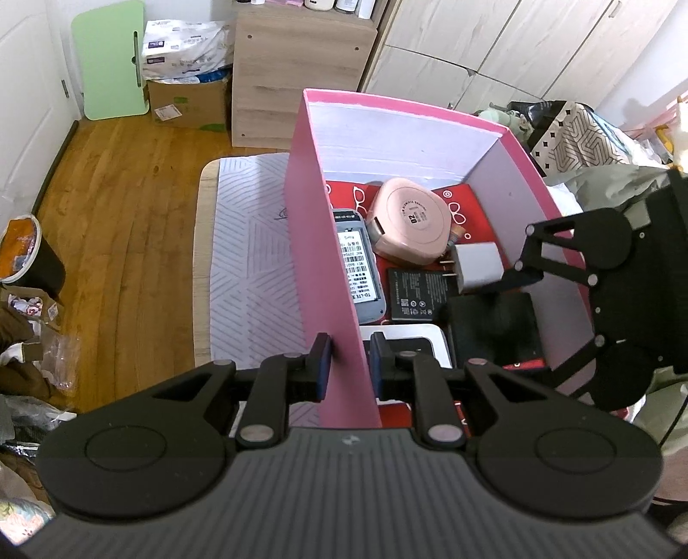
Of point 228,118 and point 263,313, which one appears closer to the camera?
point 263,313

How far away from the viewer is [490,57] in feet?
2.907

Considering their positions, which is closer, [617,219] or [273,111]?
[617,219]

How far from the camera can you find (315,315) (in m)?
0.187

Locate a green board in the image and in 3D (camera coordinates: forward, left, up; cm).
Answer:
[112,60], at (83.7, 96.5, 83.8)

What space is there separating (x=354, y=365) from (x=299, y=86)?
110.4 cm

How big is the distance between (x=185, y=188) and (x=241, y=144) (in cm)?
30.4

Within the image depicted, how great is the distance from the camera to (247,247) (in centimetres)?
24.7

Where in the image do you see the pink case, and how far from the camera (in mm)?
(411, 224), 268 mm

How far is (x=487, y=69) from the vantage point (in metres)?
0.934

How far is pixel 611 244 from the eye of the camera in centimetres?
16.1

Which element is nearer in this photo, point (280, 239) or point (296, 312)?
point (296, 312)

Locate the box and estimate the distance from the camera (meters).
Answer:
(320, 258), 0.172 meters

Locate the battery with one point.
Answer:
(415, 295)

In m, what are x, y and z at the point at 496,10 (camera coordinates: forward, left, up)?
(0.705, -0.485, 0.823)

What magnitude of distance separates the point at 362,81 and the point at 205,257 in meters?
1.022

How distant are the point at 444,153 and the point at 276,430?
0.949ft

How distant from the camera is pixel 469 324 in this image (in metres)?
0.236

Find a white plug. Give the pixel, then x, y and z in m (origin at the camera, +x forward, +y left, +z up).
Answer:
[477, 265], at (0.260, -0.112, 0.000)

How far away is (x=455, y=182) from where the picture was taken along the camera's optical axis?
0.332m

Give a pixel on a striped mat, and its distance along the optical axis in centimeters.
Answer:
(254, 258), 24.4 centimeters

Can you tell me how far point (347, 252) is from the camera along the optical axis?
25.6 centimetres

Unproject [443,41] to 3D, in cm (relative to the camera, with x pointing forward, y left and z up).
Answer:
(83.8, -31.6, 73.6)
